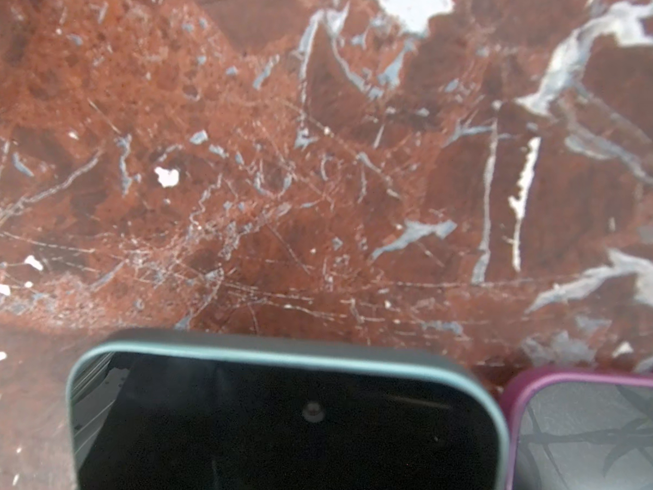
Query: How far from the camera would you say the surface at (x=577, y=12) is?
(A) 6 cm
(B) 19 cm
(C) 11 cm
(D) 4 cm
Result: (C) 11 cm
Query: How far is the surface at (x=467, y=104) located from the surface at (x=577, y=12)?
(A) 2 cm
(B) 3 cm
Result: (B) 3 cm
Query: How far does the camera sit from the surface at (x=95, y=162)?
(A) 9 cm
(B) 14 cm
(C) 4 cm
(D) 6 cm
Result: (A) 9 cm
